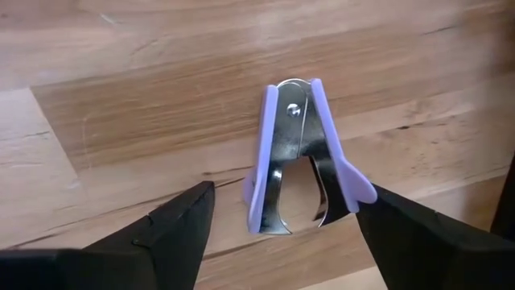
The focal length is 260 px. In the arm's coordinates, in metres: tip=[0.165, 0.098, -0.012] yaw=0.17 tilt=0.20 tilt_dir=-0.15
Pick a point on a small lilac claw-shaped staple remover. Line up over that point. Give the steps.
Small lilac claw-shaped staple remover: at (298, 130)
Spot straight below the gripper: (288, 190)
Error right in the image ~ 0.003 m
Error up in the image ~ 0.027 m
Image right, in the arm's axes = (cos(yaw), sin(yaw)) = (cos(0.17), sin(0.17)) = (0.986, 0.169)
Image up, in the arm's axes = (-sin(yaw), cos(yaw)) = (-0.169, 0.986)
Move = error right * image right + error up * image up = 0.003 * (0.986, 0.169) + 0.027 * (-0.169, 0.986) = (-0.002, 0.027) m
Target = tip + move = (0.165, 0.098) + (-0.002, 0.027) = (0.163, 0.125) m
Length of the move = sqrt((-0.002)**2 + 0.027**2) = 0.027 m
Lined up to begin with (within 0.02 m)? 0.027 >= 0.02, so no
